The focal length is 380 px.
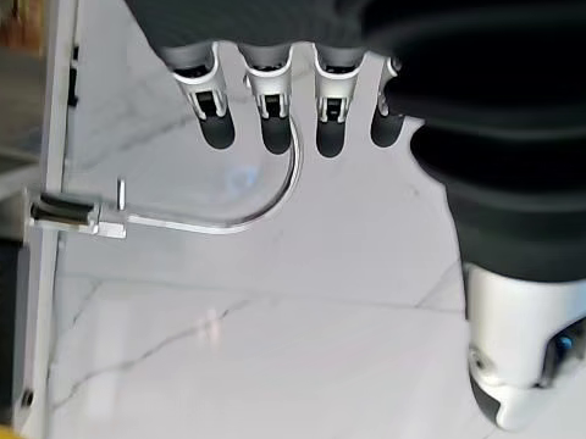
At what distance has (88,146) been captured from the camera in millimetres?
570

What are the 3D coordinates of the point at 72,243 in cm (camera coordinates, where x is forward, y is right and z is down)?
(59.2, -31.8, 3.6)

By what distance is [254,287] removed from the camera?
67.0cm

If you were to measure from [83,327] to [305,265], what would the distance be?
36.2 cm

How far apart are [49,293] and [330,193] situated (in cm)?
44.1

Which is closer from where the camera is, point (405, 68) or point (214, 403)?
point (405, 68)

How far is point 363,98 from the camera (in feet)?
2.096

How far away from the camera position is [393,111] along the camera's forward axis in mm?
79

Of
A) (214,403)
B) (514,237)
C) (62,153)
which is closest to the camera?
(514,237)

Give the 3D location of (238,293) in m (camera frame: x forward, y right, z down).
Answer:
(0.666, -0.093, 0.129)

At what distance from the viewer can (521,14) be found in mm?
52

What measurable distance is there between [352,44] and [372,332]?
726 mm

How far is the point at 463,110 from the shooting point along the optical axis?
0.209 ft

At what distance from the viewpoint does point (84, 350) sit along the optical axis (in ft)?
2.062

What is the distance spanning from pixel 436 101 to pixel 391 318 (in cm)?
73.7

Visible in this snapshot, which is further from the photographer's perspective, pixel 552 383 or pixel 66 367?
pixel 66 367

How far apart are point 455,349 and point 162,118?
0.736 m

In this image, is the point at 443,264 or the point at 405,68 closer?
the point at 405,68

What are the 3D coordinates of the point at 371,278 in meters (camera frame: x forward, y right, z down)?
(0.718, 0.152, 0.114)

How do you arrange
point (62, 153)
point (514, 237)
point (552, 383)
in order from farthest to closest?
point (62, 153) → point (552, 383) → point (514, 237)

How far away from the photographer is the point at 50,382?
2.057ft

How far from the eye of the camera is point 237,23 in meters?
0.089

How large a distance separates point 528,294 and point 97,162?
1.984 ft
